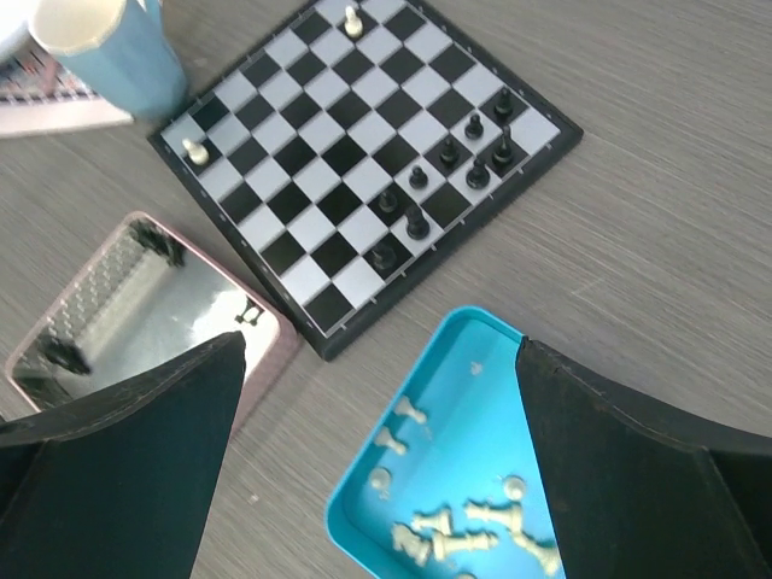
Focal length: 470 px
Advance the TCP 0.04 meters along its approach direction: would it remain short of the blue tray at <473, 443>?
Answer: Yes
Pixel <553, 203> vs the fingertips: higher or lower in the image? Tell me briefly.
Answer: Pixel <553, 203> is higher in the image.
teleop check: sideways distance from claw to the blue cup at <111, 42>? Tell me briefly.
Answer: About 0.214 meters left, I think.
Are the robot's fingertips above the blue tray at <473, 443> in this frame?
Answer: Yes.
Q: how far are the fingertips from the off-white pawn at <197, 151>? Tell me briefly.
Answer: Around 0.355 meters, I'd say.
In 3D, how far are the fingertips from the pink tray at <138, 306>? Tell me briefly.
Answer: Around 0.350 meters, I'd say.
